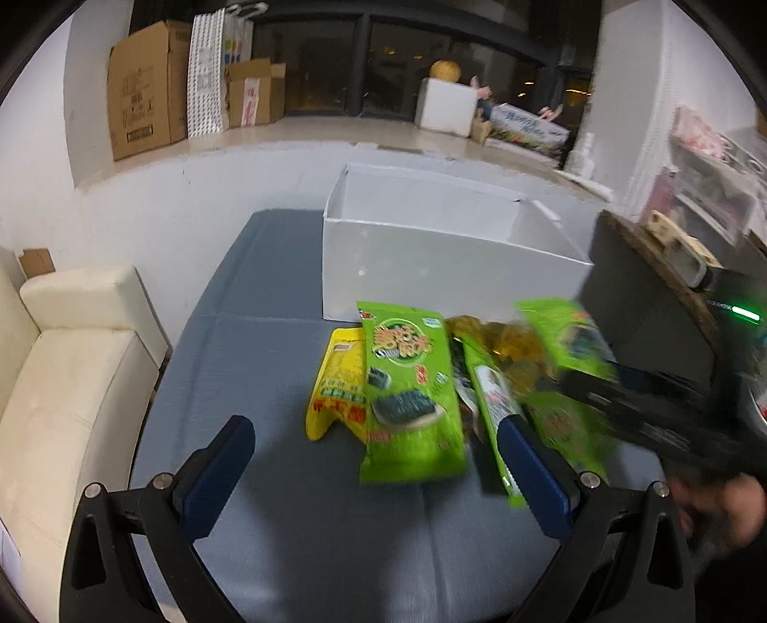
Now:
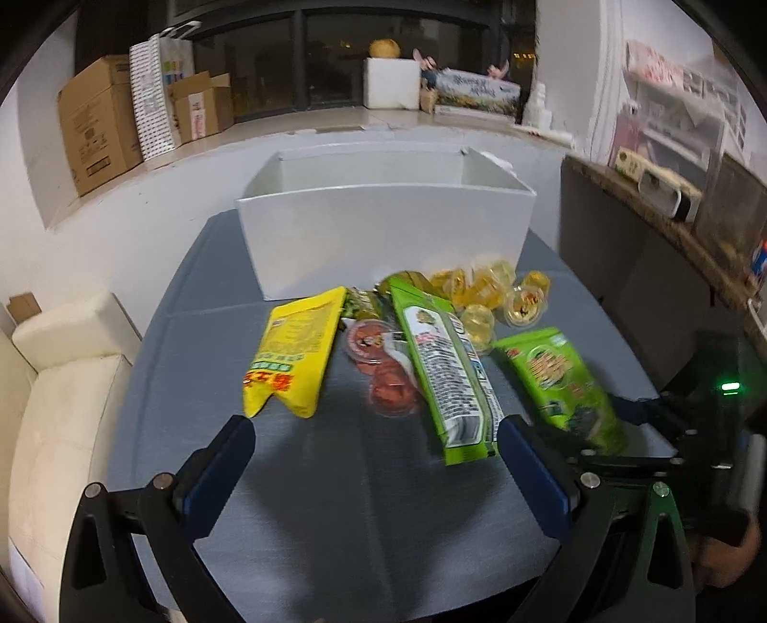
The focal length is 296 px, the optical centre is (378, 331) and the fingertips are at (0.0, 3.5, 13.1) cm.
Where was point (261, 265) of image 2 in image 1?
[328, 285]
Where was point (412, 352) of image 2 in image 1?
[482, 405]
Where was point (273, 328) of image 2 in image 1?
[337, 352]
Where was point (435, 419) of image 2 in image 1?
[500, 467]
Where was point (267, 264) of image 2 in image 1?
[335, 286]
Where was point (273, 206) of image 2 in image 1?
[363, 237]
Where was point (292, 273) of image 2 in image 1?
[355, 298]
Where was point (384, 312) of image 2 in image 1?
[451, 357]
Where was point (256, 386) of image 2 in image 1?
[324, 412]
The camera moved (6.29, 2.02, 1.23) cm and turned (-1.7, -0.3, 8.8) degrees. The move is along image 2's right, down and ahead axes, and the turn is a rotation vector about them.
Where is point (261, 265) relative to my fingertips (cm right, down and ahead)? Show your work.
Same point in image 1: (328, 285)
Lens distortion: too large to triangulate
Depth by eye ~ 26.8 cm
Right of the camera ~ -11.5 cm
Down from the camera ~ -6.5 cm
From the fingertips = (right, down, depth) - fingertips = (-11.5, -6.5, 26.8) - (0.0, 3.5, 13.1) = (-11.5, -10.0, 13.7) cm
If I closed now, would that point be between the fingertips? no
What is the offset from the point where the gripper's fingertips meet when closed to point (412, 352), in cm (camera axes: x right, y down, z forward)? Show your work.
Same point in image 1: (482, 405)
Lens distortion: too large to triangulate
Depth by eye ~ 20.1 cm
Right of the camera = (x - centre x) * depth / focal length = (412 - 378) * 20.1 / 296 = 2.3 cm
Down from the camera = (y - centre y) * depth / focal length = (352 - 331) * 20.1 / 296 = 1.4 cm
From the fingertips = (right, down, depth) - fingertips = (2.3, 1.4, 20.1) - (0.0, 3.5, 13.1) = (2.3, -2.1, 7.0) cm
If I closed now, would that point be between the fingertips? no
